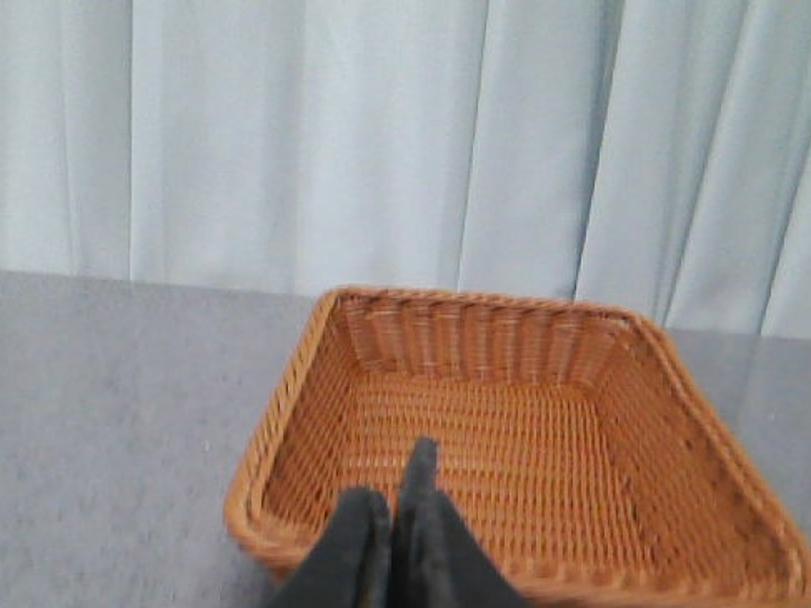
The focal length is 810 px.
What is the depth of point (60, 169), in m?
0.751
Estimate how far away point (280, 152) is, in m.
0.746
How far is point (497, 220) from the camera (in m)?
0.760
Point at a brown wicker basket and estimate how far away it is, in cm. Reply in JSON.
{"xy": [603, 483], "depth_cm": 48.5}
